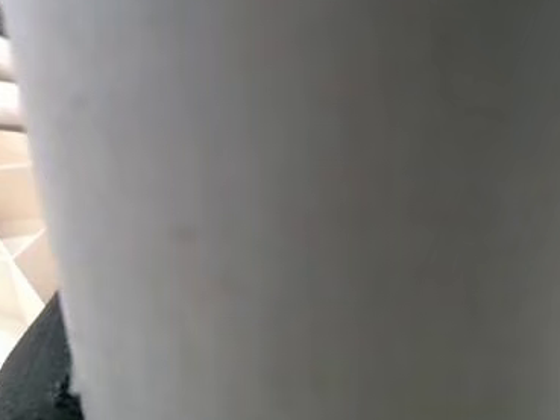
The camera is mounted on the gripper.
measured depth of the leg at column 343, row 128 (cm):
4.4
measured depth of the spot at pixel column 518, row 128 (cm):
4.5
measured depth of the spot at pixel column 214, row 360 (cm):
5.4
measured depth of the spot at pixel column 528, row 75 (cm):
4.4
